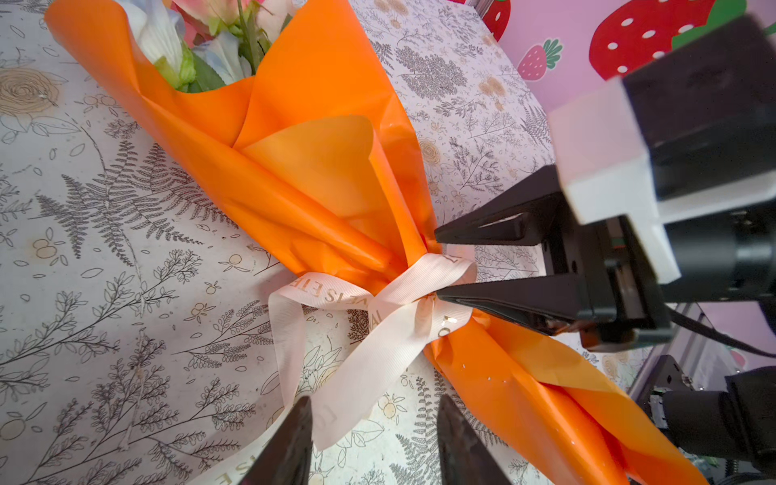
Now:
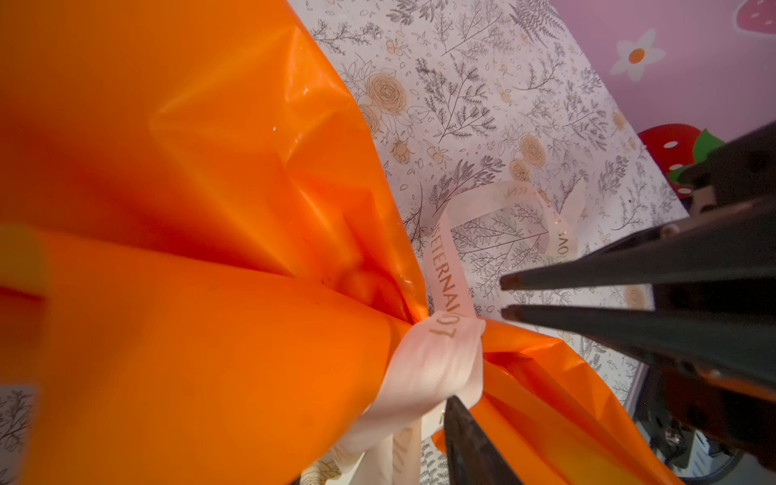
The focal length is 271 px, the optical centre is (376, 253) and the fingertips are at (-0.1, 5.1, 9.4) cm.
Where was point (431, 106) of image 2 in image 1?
[457, 166]
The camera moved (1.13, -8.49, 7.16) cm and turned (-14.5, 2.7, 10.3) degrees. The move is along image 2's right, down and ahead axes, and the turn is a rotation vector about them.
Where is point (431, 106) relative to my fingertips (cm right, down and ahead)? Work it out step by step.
Same point in image 1: (457, 166)
Lens distortion: small
Without the rotation = (457, 166) rotated by (14.5, -2.7, -10.3) degrees = (428, 69)
Disparity in y = 69 − 106 = -37 px
Pixels from centre = 69 − 253 = -184 px
Depth = (focal length × move down − pixels from centre × move ahead) ÷ disparity = (271 × (-8.49) − (-184) × 7.16) ÷ (-37) = (-2300.79 − (-1317.44)) ÷ (-37) = -983.35 ÷ (-37) = 26.6 cm
Right of the camera ≈ 5.4 cm
Down from the camera ≈ -13.6 cm
From the fingertips = (right, down, depth) − fingertips = (5.4, -13.6, 26.6) − (-0.1, 5.1, 9.4) = (5.5, -18.7, 17.2) cm
Between the fingers? no
